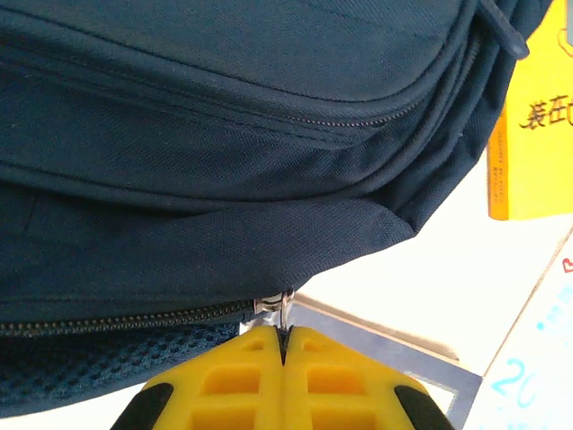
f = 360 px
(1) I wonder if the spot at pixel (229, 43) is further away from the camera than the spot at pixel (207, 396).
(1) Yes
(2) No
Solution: 1
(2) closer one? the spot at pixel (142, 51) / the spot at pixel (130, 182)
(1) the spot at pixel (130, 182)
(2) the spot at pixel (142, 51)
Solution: 2
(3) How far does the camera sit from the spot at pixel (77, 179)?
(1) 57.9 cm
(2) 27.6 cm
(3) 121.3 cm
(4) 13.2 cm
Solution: 4
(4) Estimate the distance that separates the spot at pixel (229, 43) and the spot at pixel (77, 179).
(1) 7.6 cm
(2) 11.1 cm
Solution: 1
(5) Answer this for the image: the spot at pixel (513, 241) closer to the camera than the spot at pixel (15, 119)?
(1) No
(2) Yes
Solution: 1
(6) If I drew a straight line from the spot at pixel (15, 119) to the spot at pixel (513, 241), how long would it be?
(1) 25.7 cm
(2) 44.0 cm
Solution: 1
